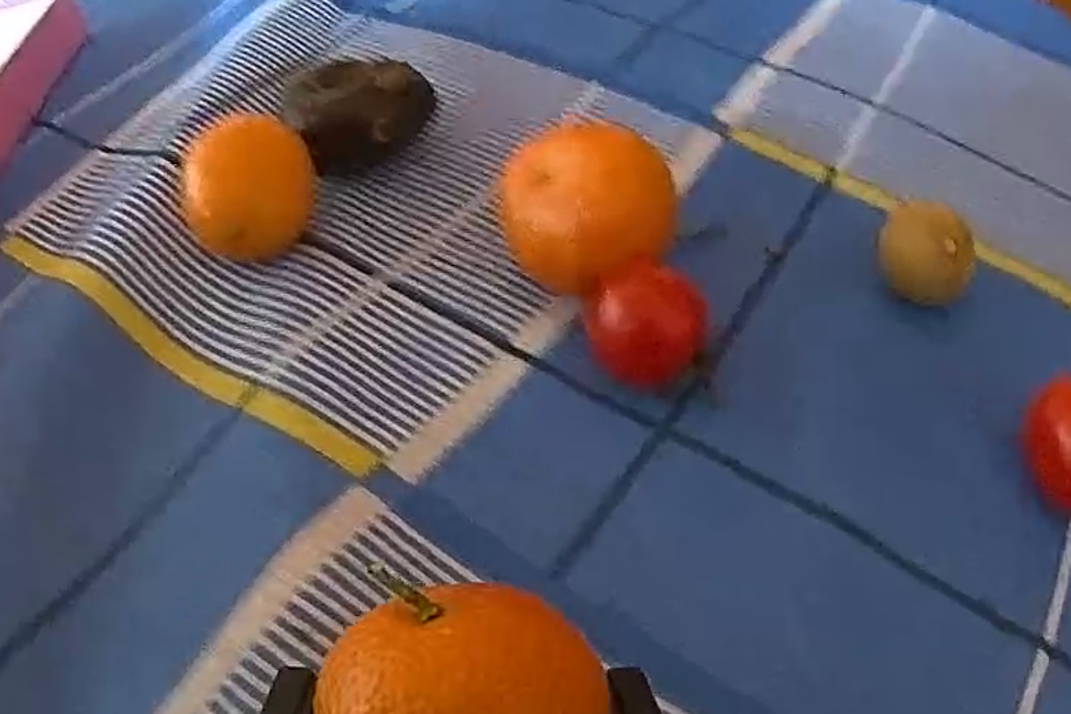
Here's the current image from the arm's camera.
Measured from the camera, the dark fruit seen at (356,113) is twenty-one centimetres away.
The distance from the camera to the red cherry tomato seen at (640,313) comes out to seventeen centimetres.
